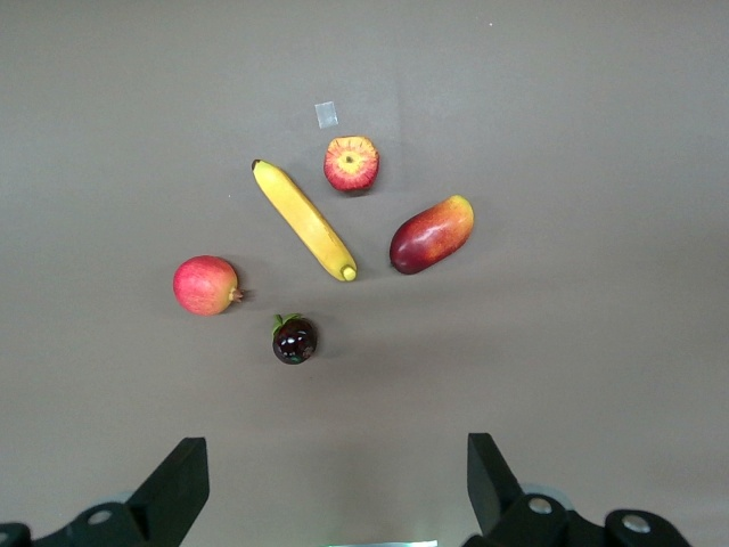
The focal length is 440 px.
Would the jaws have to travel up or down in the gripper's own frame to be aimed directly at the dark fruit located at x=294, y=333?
down

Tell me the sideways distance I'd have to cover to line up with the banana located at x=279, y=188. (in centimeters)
left by 9.9

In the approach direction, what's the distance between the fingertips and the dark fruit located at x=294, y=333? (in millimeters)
401

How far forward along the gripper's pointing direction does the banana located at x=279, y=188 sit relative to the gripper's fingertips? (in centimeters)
39.4

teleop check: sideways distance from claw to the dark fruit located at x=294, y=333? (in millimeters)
left by 85

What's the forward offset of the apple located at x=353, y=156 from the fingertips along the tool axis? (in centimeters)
36.5

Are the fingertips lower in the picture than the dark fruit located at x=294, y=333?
yes

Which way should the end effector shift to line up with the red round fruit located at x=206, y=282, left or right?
left

